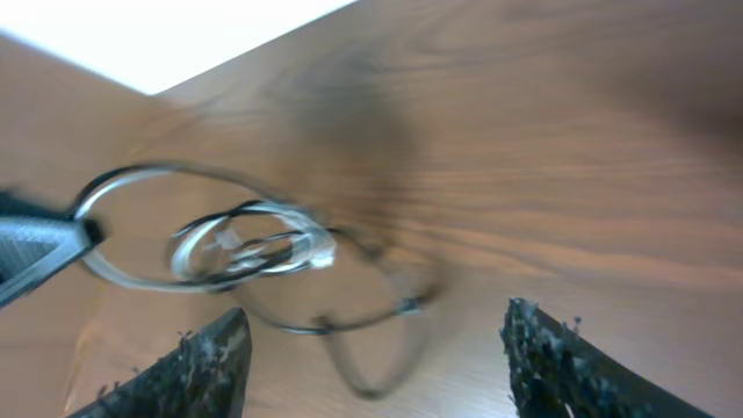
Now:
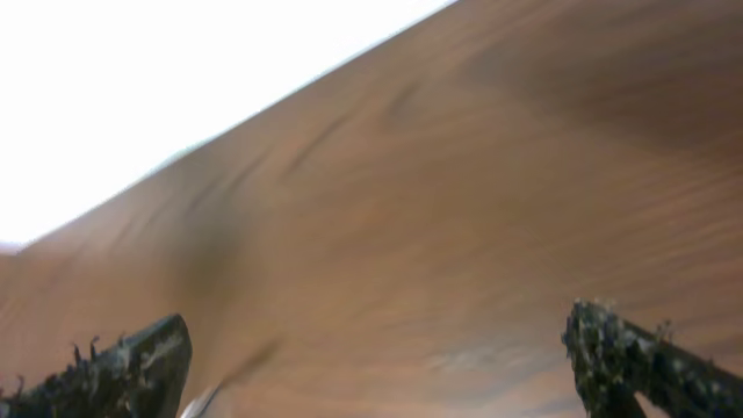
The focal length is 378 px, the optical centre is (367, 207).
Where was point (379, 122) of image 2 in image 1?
out of view
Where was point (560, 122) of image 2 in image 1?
out of view
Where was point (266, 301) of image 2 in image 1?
[483, 144]
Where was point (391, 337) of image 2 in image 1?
[689, 194]
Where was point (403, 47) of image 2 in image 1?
out of view
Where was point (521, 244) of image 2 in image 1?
out of view
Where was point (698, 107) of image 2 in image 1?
out of view
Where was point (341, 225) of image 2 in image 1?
[622, 63]
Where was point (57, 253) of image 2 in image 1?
[208, 91]
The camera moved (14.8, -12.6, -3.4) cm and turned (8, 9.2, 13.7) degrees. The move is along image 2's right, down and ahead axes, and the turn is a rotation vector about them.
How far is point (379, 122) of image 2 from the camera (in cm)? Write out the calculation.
Same point in image 1: out of view, so can't triangulate
Depth ≈ 37.1 cm
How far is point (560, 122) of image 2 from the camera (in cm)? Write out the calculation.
Same point in image 1: out of view, so can't triangulate
Depth ≈ 27.9 cm
